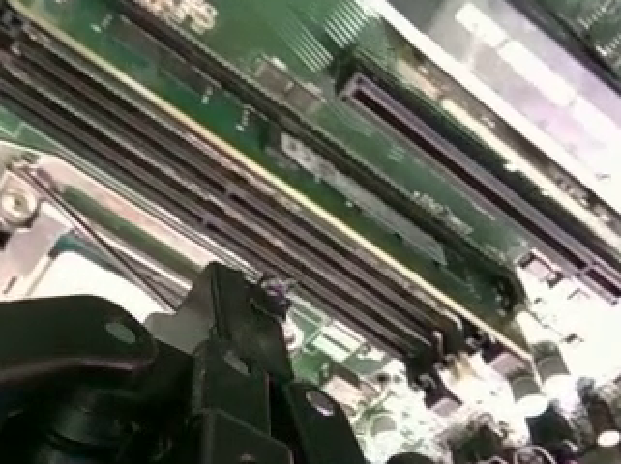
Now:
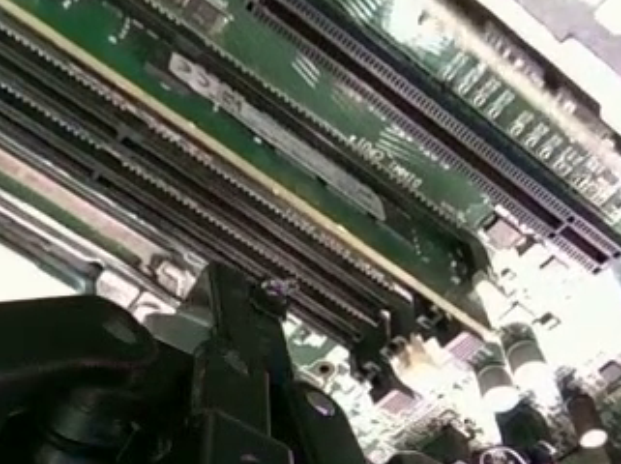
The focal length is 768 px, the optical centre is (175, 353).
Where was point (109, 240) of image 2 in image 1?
hidden
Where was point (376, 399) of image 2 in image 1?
[429, 405]
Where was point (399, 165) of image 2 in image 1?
[454, 216]
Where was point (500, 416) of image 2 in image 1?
[530, 419]
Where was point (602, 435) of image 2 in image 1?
[616, 436]
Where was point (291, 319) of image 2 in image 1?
[356, 337]
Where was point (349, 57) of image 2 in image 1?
[414, 132]
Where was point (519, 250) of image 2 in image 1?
[550, 283]
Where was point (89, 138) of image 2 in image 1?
[199, 191]
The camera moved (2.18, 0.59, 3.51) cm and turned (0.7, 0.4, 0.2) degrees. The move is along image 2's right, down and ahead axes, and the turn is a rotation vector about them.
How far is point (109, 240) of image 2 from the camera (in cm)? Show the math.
Match in image 1: hidden, so can't triangulate
Depth ≈ 17.1 cm
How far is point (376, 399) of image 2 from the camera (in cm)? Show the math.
Match in image 1: (429, 405)
Lens distortion: small
With the camera's turn undone = (429, 405) rotated by (-0.7, -0.4, -0.2) degrees = (423, 413)
Shift in x = 423 - 376 = 47 px
Pixels from centre = 423 - 175 = 248 px
Depth = (focal length × move right - pixels from centre × move ahead) / shift = (768 × 2.18 - 248 × 3.51) / 47 = (1674.24 - 870.48) / 47 = 803.76 / 47 = 17.1 cm
